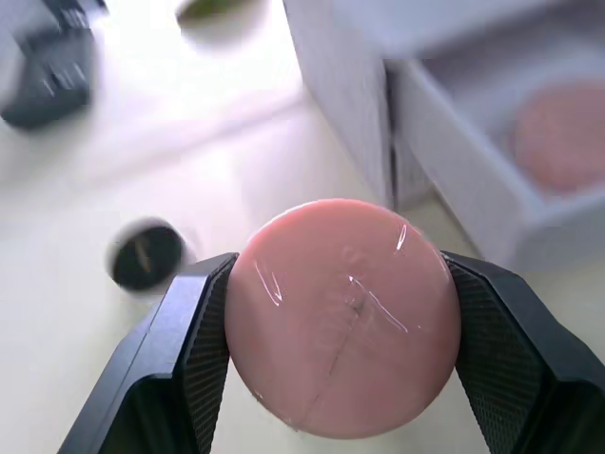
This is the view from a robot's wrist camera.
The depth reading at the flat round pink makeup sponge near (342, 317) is 3.1 inches.
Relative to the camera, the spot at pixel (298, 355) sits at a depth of 3.1 inches.
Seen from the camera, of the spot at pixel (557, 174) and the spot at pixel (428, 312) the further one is the spot at pixel (557, 174).
